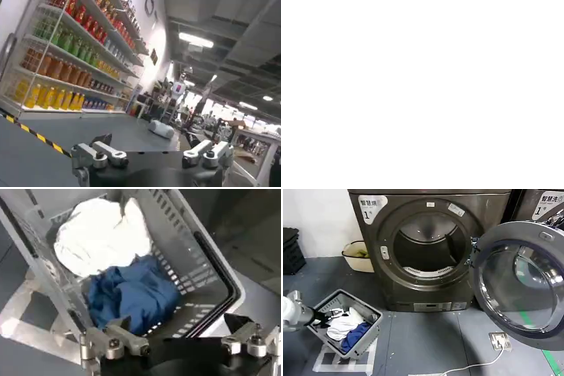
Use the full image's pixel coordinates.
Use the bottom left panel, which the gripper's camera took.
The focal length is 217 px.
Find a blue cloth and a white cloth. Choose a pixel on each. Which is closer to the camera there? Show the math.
Blue cloth: at (134, 293), depth ~ 46.2 cm
White cloth: at (101, 234), depth ~ 51.8 cm
Depths: 46.2 < 51.8
Answer: blue cloth
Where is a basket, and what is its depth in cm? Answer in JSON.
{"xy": [223, 277], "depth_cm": 43.8}
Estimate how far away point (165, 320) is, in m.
0.51
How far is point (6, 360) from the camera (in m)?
0.47
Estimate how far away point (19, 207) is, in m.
0.43
